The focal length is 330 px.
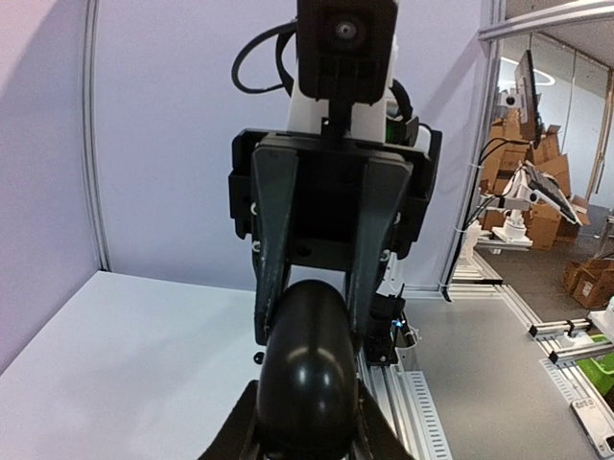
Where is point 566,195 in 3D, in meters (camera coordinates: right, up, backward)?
(3.517, 0.396, -3.400)

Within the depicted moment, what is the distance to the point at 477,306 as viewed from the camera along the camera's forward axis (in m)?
0.84

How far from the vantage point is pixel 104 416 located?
42.2 centimetres

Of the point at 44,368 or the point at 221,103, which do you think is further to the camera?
the point at 221,103

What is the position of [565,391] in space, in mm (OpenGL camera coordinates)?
(594, -379, -510)

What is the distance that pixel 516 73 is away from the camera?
25.96 inches

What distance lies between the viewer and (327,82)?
0.12 m

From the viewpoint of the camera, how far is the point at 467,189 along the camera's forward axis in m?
0.79

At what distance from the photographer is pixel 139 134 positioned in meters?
0.75

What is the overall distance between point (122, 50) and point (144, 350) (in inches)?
28.57

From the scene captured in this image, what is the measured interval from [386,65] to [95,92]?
883 mm

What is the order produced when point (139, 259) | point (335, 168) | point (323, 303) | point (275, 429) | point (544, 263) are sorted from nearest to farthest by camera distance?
point (275, 429)
point (323, 303)
point (335, 168)
point (139, 259)
point (544, 263)

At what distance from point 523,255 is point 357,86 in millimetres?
3922

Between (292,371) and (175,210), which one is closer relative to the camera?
(292,371)

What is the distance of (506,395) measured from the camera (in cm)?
53.0

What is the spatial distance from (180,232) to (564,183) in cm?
452.6

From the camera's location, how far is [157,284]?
826 millimetres
